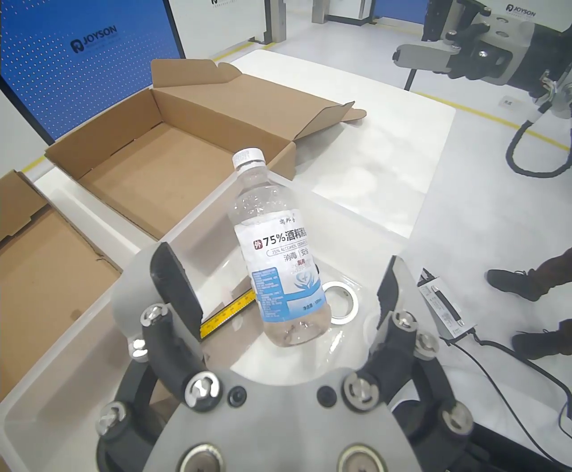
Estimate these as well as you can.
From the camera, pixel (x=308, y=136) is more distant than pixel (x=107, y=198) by 82 mm.
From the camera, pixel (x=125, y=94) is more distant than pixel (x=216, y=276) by 1615 mm.
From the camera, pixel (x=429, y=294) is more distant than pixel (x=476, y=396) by 400 mm.
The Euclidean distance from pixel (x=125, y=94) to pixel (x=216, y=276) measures 2579 mm.
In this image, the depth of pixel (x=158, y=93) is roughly 381 mm.
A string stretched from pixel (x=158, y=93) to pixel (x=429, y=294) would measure 1135 mm.
